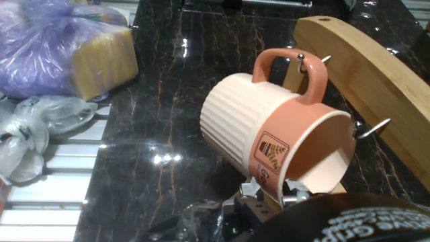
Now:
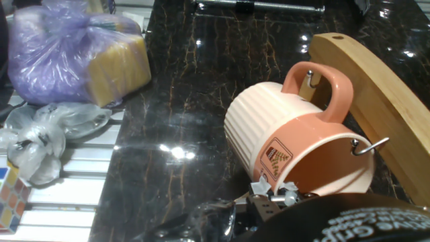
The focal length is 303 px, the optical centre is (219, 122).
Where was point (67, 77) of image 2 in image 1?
[50, 69]
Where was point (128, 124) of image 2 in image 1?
[115, 119]
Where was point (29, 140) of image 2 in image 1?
[9, 133]
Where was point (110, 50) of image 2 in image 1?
[95, 40]
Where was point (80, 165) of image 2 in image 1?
[64, 161]
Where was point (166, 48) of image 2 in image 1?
[153, 42]
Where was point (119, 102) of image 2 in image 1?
[105, 96]
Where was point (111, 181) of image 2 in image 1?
[98, 177]
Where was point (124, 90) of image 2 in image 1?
[110, 83]
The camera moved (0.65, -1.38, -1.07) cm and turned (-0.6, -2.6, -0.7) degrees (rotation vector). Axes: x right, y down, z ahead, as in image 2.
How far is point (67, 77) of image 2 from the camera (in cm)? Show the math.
In image 1: (50, 69)
Lens distortion: small
Corrected for the turn = (50, 69) rotated by (0.6, 2.6, 0.7) degrees = (68, 65)
Disparity in y = 65 − 77 = -12 px
Pixels from centre = 65 − 122 = -57 px
Depth = (focal length × move down − pixels from centre × move ahead) ÷ disparity = (303 × (-1.38) − (-57) × (-1.07)) ÷ (-12) = (-418.14 − 60.99) ÷ (-12) = -479.13 ÷ (-12) = 39.9 cm
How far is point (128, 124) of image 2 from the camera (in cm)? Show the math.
In image 1: (115, 119)
Lens distortion: small
Corrected for the turn = (115, 119) rotated by (0.6, 2.6, 0.7) degrees = (130, 115)
Disparity in y = 115 − 124 = -9 px, too small to triangulate
Depth ≈ 44.1 cm
